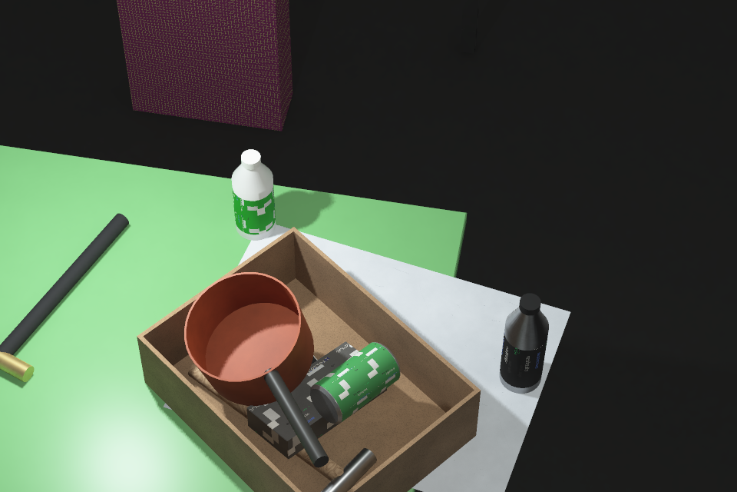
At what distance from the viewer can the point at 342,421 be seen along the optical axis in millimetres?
2385

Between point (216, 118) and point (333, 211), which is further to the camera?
point (216, 118)

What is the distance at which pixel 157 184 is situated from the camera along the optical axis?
2775 millimetres

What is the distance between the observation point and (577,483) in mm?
3434

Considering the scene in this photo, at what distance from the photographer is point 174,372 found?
94.58 inches

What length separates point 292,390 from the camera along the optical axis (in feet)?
7.967

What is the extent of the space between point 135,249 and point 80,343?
19.4 cm

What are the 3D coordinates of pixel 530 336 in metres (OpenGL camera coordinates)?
(0.232, -0.129, -2.419)

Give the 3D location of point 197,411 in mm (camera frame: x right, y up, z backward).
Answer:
(-243, -236, -2417)

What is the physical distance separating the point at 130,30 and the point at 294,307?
156.2 cm

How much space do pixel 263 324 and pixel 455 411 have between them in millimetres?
321

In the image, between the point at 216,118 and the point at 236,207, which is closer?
the point at 236,207

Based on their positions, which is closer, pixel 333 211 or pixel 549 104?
pixel 333 211

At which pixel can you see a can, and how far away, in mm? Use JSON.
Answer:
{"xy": [355, 383], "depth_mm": 2381}

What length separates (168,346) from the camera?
8.225ft

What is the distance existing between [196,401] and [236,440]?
8.8 centimetres

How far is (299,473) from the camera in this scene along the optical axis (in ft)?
7.991

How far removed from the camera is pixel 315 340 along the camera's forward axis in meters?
2.580
